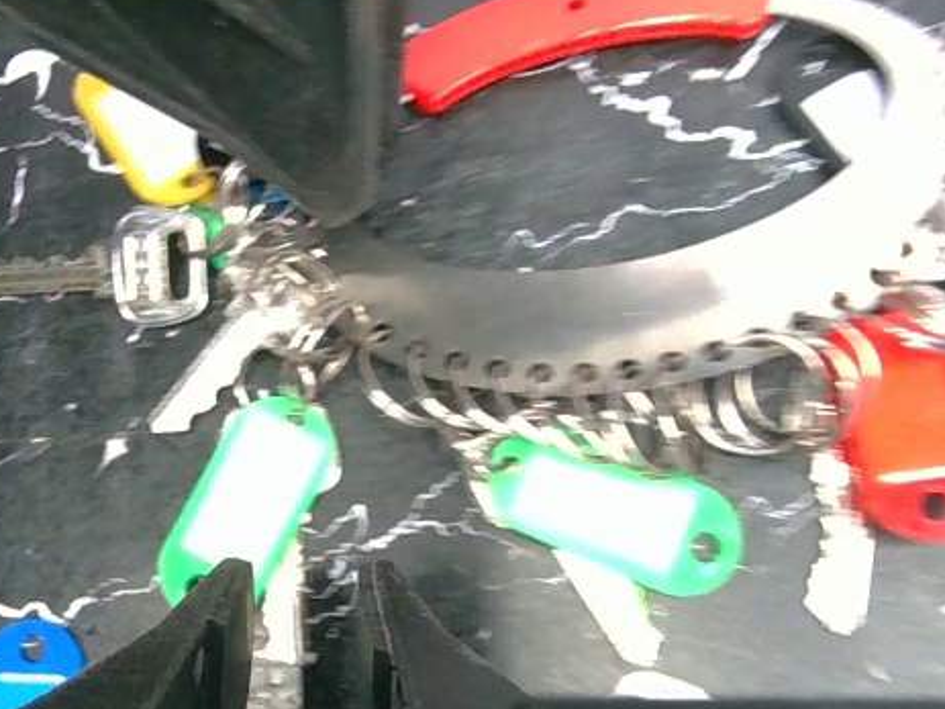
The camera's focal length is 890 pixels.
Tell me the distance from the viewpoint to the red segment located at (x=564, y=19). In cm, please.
18 centimetres
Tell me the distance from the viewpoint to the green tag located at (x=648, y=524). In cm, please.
16 centimetres
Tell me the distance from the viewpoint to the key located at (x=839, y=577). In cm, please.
16 centimetres
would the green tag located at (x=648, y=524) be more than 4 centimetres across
No
